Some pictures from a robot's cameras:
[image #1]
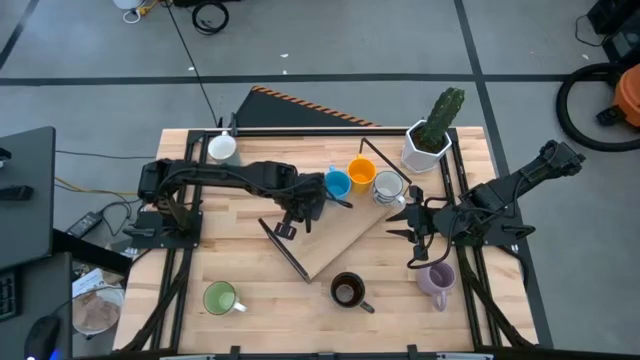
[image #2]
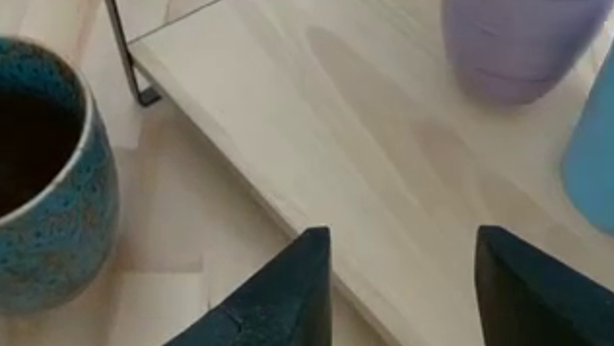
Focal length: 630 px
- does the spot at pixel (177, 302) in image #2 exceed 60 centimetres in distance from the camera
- no
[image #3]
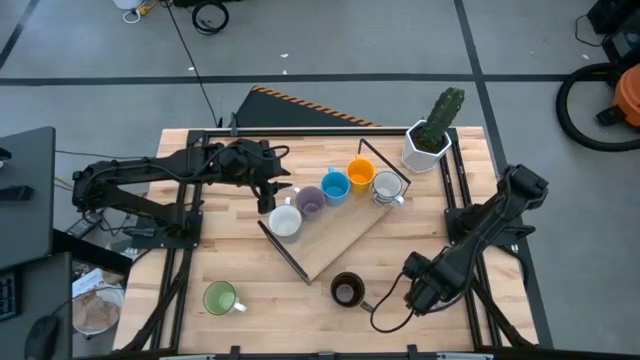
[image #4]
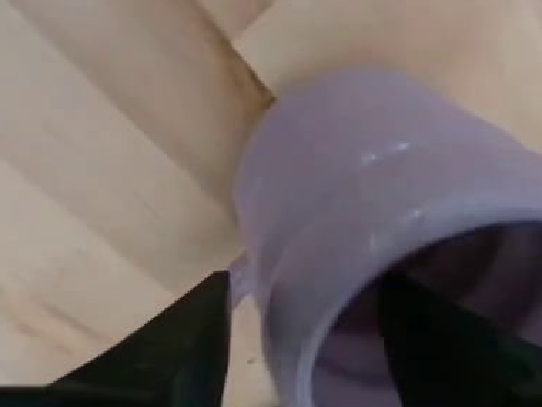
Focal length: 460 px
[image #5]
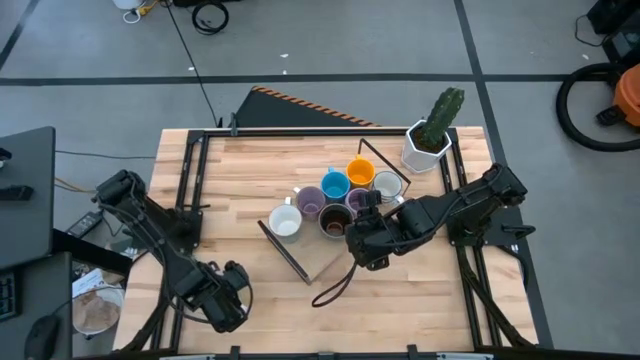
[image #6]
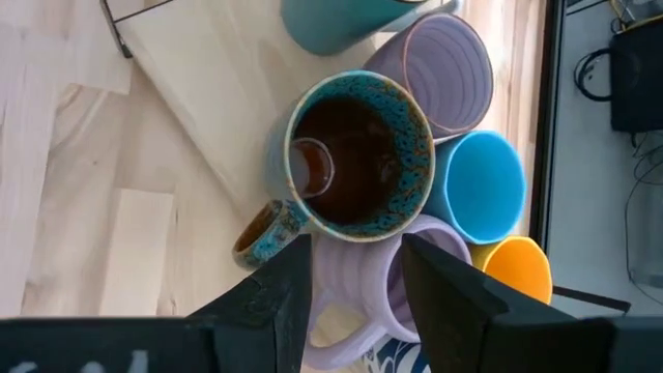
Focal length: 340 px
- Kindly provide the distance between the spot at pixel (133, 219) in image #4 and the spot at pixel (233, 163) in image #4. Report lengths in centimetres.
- 4.6 centimetres
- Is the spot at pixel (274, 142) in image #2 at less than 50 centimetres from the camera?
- yes
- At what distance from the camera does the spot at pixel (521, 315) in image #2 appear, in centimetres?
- 8.3 centimetres
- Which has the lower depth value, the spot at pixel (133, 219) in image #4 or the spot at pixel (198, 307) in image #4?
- the spot at pixel (198, 307) in image #4
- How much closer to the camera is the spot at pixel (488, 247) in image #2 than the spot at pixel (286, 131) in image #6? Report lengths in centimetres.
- 8.1 centimetres
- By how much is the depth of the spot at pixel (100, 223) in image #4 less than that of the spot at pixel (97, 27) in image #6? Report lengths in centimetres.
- 9.0 centimetres
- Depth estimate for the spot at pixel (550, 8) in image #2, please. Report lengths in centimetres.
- 27.1 centimetres
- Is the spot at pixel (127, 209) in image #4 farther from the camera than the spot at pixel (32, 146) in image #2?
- no
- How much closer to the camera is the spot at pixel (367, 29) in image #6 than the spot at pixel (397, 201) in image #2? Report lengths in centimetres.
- 5.7 centimetres
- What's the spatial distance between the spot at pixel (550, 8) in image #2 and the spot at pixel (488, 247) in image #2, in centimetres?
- 21.0 centimetres
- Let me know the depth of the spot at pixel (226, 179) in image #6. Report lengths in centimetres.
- 27.0 centimetres
